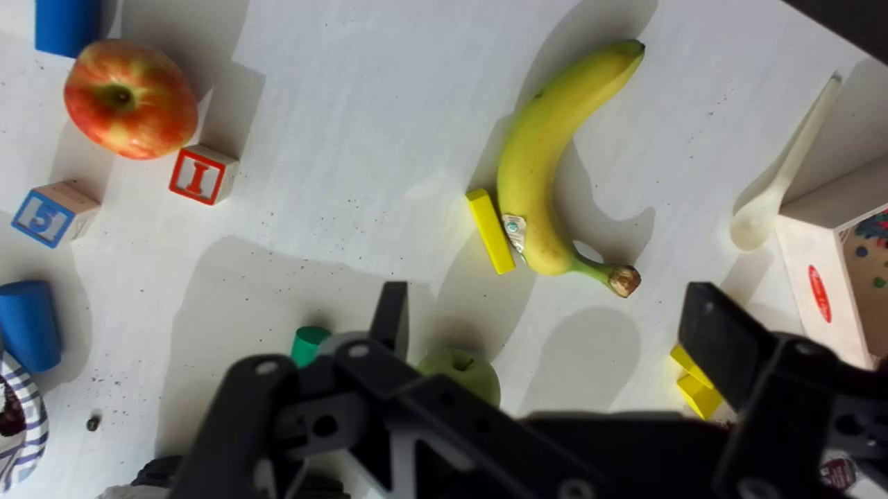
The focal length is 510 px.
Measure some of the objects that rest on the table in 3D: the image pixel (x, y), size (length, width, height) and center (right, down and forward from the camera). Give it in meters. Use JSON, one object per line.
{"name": "wooden letter block", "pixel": [53, 215], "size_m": [0.037, 0.036, 0.032], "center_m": [-0.254, -0.025, 0.345]}
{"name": "wooden letter block", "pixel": [201, 174], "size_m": [0.033, 0.032, 0.031], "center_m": [-0.160, -0.052, 0.347]}
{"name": "yellow banana", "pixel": [535, 143], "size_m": [0.180, 0.103, 0.037], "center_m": [0.089, -0.048, 0.371]}

